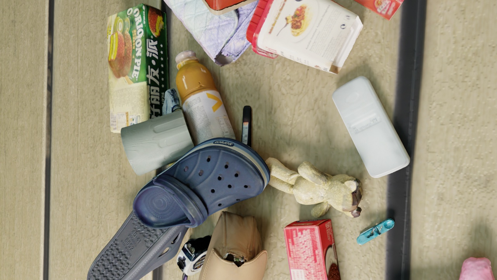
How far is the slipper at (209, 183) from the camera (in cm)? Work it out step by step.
Opposite edges: (137, 216), (258, 154)
Actual size across the view ≈ 20.9 cm
Size in pixels = √((258 - 137)² + (216 - 154)²) = 136 px
Focal length ≈ 360 px
Distance from the camera = focal length × actual size / size in pixels = 360 × 20.9 / 136 = 55.3 cm
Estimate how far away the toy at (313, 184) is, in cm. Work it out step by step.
Opposite edges: (265, 161), (361, 193)
Actual size across the view ≈ 14.7 cm
Size in pixels = √((361 - 265)² + (193 - 161)²) = 101 px
Distance from the camera = focal length × actual size / size in pixels = 360 × 14.7 / 101 = 52.4 cm
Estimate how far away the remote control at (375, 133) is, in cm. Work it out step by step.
Opposite edges: (347, 82), (392, 173)
Actual size across the view ≈ 13.7 cm
Size in pixels = √((392 - 347)² + (173 - 82)²) = 102 px
Distance from the camera = focal length × actual size / size in pixels = 360 × 13.7 / 102 = 48.4 cm
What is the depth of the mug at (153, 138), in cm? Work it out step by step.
Opposite edges: (125, 153), (189, 131)
Actual size across the view ≈ 11.6 cm
Size in pixels = √((189 - 125)² + (153 - 131)²) = 68 px
Distance from the camera = focal length × actual size / size in pixels = 360 × 11.6 / 68 = 61.4 cm
